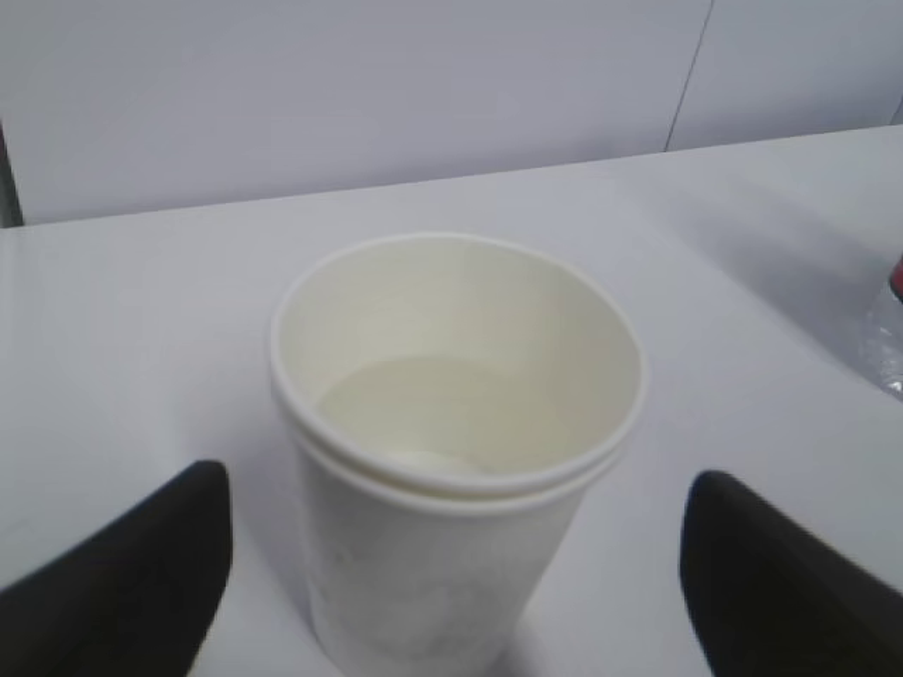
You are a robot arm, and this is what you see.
Shove the bottle at (882, 339) toward the cup at (459, 380): does it go right or left in this picture?
Left
If this shot were displayed unmirrored, unlike a selfie preview, is the cup at (459, 380) on the left or right of the bottle at (882, 339)?
Left
Were both items moved onto the same ray from the camera without changing their distances, which would be the occluded one, the cup at (459, 380) or the bottle at (882, 339)?
The bottle
If the bottle at (882, 339) and the cup at (459, 380) were lined up directly in front of the lens without changing how far each is from it, which would stay fully visible, the bottle at (882, 339) or the cup at (459, 380)?
The cup
